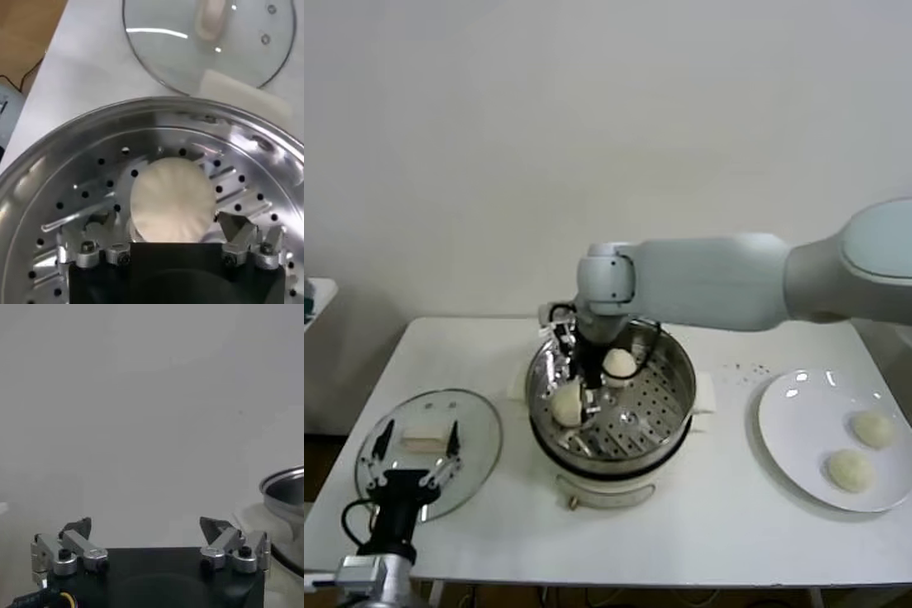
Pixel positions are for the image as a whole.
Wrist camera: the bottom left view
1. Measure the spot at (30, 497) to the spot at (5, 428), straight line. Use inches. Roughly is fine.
Approximately 8 inches
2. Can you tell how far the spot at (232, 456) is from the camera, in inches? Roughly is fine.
Approximately 27 inches
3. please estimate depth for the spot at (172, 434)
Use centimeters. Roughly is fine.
Approximately 68 centimeters
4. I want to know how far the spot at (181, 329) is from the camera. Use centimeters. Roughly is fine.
Approximately 66 centimeters
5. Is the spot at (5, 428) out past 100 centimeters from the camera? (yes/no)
No
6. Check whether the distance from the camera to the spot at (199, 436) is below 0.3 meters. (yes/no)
No
